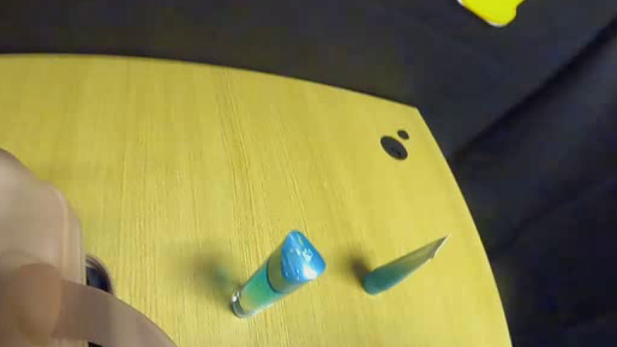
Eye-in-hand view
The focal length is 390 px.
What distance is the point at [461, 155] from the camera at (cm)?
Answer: Somewhere near 91.9 cm.
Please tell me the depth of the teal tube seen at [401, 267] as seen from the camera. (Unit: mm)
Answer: It's roughly 402 mm from the lens.
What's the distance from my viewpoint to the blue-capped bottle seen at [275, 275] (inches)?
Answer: It's about 11.0 in away.
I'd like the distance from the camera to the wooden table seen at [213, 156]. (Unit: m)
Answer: Depth: 0.465 m.
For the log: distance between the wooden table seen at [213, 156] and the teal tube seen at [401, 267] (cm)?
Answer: Around 26.7 cm, point to point.
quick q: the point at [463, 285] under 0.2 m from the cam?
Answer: no
